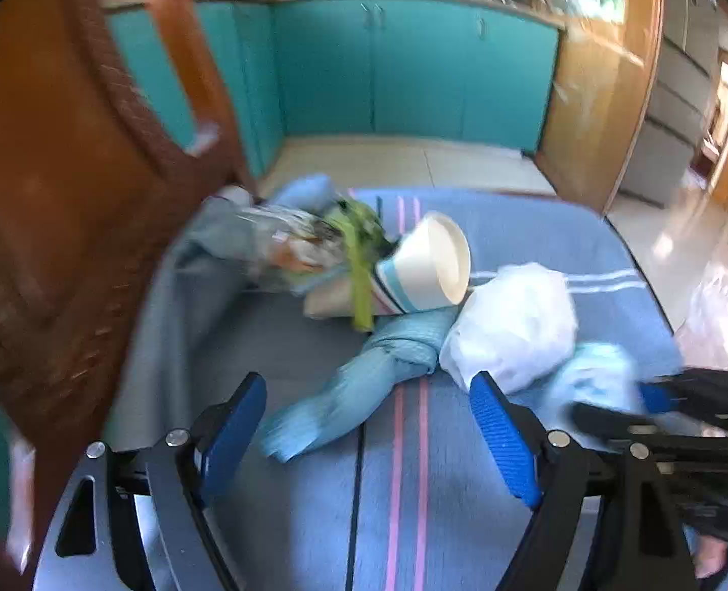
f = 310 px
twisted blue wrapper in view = yes
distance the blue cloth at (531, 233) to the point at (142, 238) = 29.9cm
